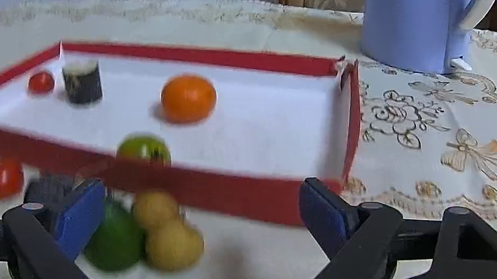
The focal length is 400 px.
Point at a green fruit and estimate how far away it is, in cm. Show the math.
Position in the image: (145, 149)
Endpoints: (120, 144), (169, 151)
Span in the image = √((169 − 120)² + (151 − 144)²) = 49 px
Real span ≈ 3.1 cm
Distance = focal length × real span / span in the image = 400 × 3.1 / 49 = 25.3 cm
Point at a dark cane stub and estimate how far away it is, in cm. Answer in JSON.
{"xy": [82, 82], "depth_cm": 34.7}
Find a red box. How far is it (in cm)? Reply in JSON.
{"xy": [234, 198], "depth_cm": 21.2}
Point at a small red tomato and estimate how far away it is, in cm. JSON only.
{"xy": [40, 82], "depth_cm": 37.8}
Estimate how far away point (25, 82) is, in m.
0.391
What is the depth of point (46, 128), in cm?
32.3
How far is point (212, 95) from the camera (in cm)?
32.3
